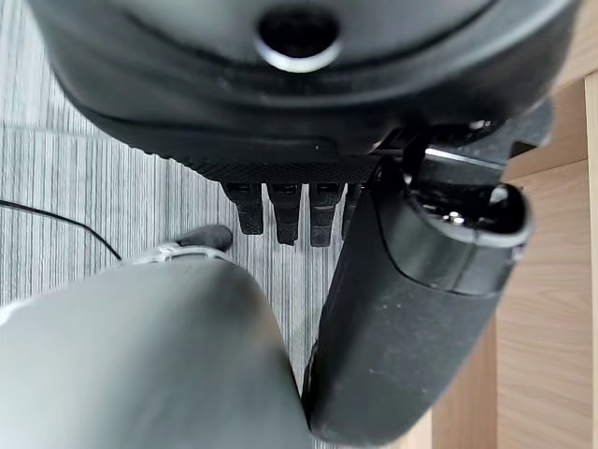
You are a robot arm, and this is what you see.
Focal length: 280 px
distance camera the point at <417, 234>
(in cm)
5.2 cm
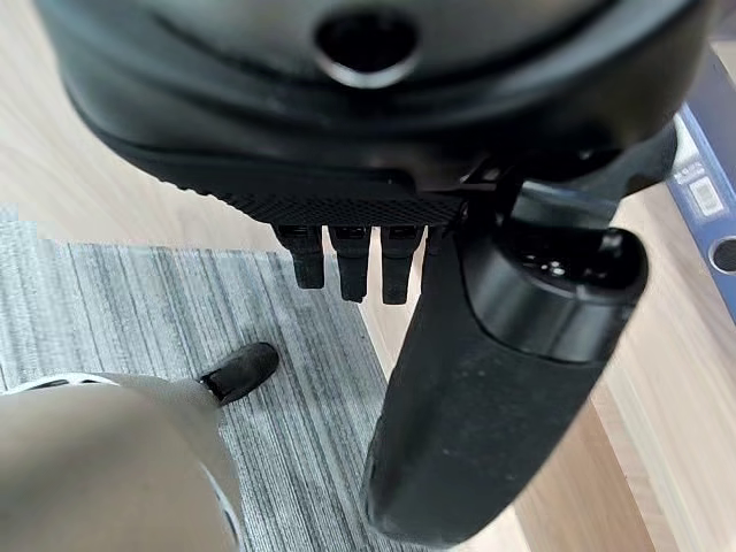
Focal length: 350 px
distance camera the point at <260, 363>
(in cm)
58.3 cm
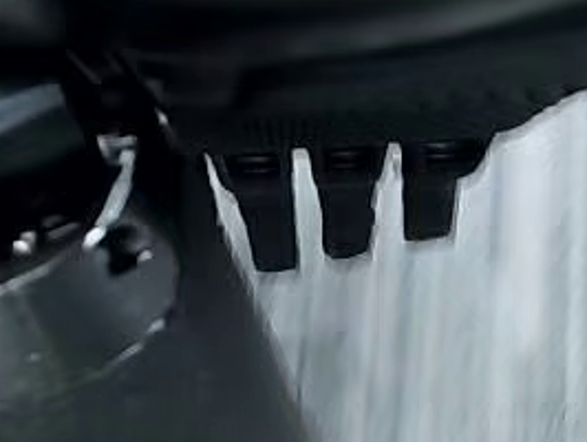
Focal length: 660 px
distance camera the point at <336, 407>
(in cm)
56.9 cm
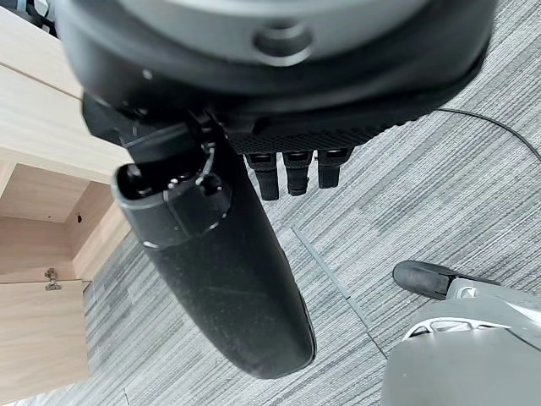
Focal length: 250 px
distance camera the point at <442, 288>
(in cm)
49.9 cm
